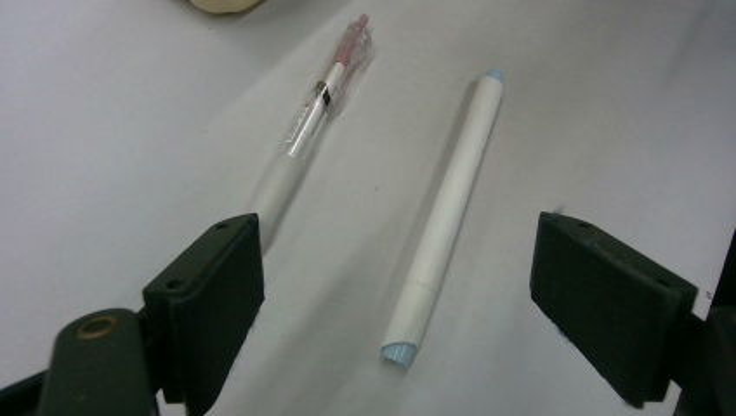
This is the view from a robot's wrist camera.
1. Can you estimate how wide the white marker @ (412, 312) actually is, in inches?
0.5 inches
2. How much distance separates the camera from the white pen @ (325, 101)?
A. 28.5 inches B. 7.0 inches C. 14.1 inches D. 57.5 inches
B
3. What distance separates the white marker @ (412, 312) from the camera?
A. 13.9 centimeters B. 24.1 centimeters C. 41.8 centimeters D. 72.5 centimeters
A
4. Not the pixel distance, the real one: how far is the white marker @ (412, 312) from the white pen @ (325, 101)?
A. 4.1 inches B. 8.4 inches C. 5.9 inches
A
